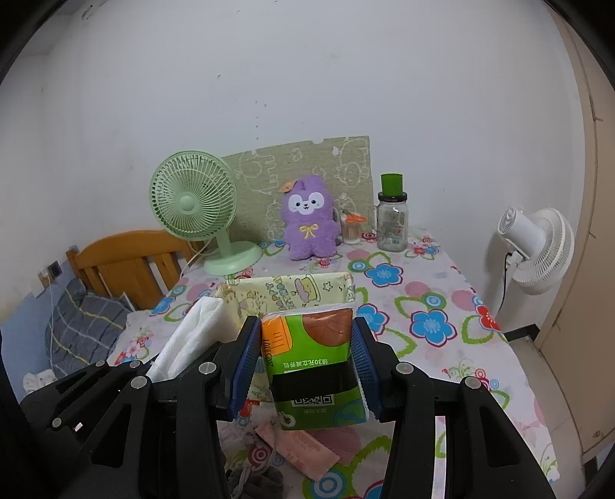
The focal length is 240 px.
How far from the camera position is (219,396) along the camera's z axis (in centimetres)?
6.6

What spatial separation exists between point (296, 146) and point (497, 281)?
907 mm

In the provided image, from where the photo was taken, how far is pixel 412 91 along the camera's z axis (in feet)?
1.55

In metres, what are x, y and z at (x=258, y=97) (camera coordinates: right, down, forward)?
(-0.128, -0.454, 0.524)

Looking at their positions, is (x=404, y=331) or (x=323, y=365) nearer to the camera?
(x=323, y=365)

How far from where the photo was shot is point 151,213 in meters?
0.70

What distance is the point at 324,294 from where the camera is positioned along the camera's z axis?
0.34m

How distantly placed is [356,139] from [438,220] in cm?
35.6

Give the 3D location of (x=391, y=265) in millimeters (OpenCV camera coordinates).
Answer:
(195, 4, 512)

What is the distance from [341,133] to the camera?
56.4 cm

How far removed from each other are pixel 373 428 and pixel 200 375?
0.24 meters

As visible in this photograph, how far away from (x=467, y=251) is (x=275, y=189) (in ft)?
2.22

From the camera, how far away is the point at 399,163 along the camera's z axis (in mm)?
587

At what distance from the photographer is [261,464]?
19.0 centimetres

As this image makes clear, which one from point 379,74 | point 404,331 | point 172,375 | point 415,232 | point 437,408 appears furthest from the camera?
point 415,232

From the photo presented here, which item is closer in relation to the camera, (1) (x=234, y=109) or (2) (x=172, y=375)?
(2) (x=172, y=375)

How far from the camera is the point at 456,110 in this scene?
1.558ft

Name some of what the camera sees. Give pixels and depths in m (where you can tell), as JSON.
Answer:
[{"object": "green desk fan", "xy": [192, 207], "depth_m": 0.454}, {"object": "green lid", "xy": [392, 185], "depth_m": 0.492}, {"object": "purple plush", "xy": [308, 219], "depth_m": 0.568}, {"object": "basket", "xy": [292, 292], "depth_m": 0.350}, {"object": "pink cloth", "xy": [300, 445], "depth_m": 0.198}, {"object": "white fan", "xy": [538, 250]}]
